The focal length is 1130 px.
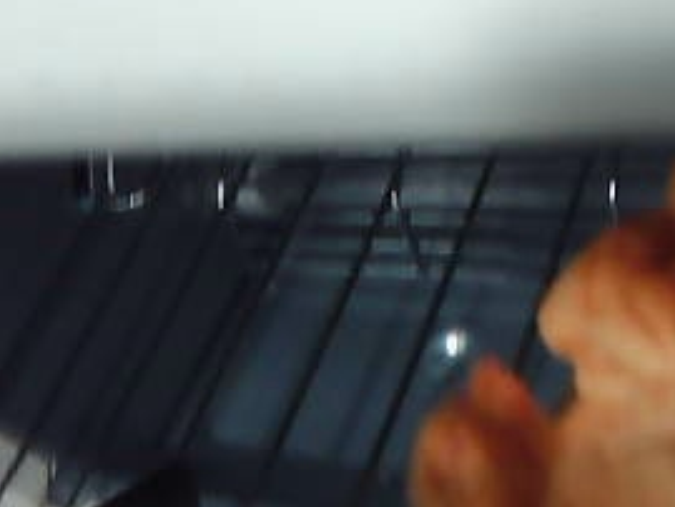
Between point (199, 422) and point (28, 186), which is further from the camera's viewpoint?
point (199, 422)

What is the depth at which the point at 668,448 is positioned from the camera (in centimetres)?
13.1

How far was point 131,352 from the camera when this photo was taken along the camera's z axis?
12.35 inches

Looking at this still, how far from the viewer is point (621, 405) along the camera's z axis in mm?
136

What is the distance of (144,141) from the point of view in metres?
0.08

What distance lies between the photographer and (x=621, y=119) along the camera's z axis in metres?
0.06

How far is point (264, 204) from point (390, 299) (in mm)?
49

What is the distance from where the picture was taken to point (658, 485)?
13.0cm

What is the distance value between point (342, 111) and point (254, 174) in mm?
268

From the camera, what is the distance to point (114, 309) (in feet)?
1.02

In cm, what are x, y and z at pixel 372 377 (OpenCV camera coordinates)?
(0.9, 3.3, 30.6)

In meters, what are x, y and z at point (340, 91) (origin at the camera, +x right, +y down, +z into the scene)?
(0.000, -0.010, 0.069)

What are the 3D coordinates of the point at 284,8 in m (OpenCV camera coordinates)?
(-0.003, -0.015, 0.072)

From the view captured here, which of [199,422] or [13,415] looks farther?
[199,422]

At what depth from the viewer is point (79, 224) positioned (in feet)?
1.00

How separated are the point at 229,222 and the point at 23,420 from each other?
0.268ft

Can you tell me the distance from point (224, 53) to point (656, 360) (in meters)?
0.08

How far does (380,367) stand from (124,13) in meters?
0.23

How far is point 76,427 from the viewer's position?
300 mm

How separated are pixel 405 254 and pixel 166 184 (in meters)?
0.07
